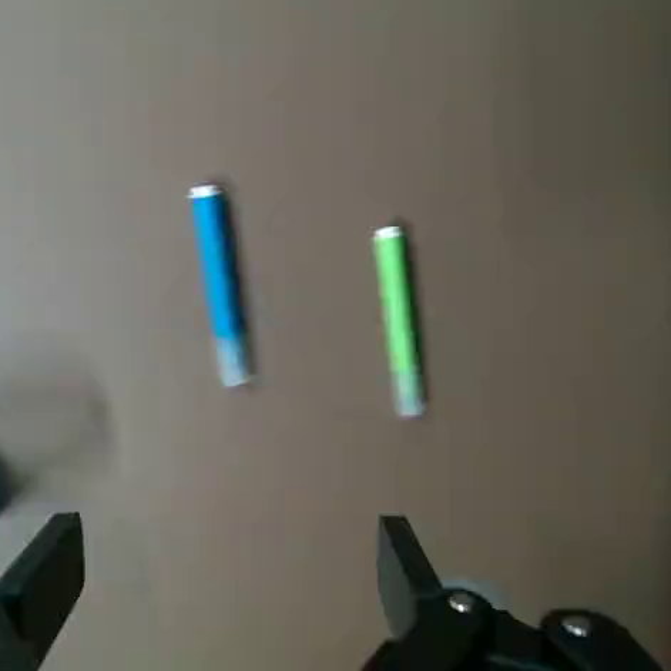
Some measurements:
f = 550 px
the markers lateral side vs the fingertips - left
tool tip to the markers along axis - 0.22 m
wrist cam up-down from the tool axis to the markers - 0.06 m up
